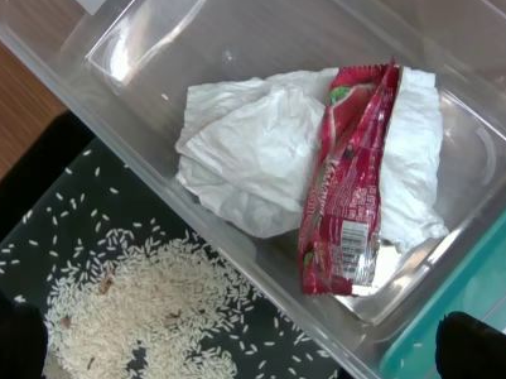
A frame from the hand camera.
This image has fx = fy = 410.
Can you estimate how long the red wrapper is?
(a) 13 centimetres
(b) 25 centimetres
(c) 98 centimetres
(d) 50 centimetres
(a)
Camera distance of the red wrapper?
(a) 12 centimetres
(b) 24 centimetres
(b)
